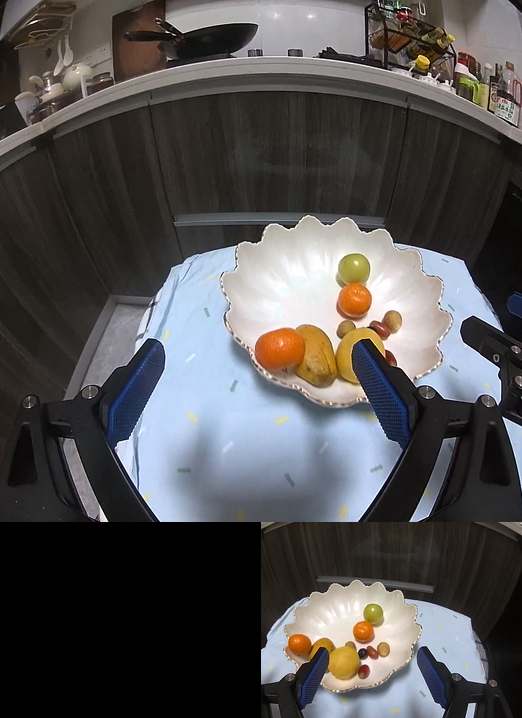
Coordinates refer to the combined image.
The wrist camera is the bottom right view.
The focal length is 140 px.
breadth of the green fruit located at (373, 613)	0.046 meters
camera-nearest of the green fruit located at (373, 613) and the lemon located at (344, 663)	The lemon
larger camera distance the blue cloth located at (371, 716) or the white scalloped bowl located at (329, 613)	The white scalloped bowl
